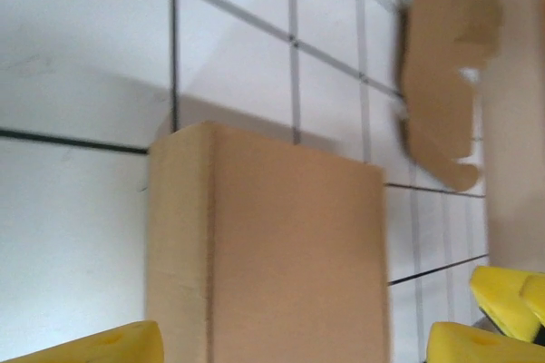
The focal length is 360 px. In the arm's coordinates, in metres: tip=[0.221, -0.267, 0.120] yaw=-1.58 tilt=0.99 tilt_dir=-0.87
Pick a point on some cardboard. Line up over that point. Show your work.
Cardboard: pixel (267, 265)
Going straight down, the gripper lands at: (114, 299)
Gap right in the image: about 0.048 m
Gap up in the image: about 0.015 m
Image right, in the arm's axes = (cos(yaw), sin(yaw)) = (cos(-1.58), sin(-1.58)) = (-0.009, -1.000)
Image up, in the arm's axes = (-sin(yaw), cos(yaw)) = (1.000, -0.009)
Move = gap right * image right + gap up * image up = 0.048 * (-0.009, -1.000) + 0.015 * (1.000, -0.009) = (0.015, -0.048) m
Goal = tip + move = (0.221, -0.267) + (0.015, -0.048) = (0.236, -0.315) m
Length of the move = sqrt(0.015^2 + (-0.048)^2) = 0.050 m
Lined up before the move (within 0.02 m)? 0.050 >= 0.02, so no
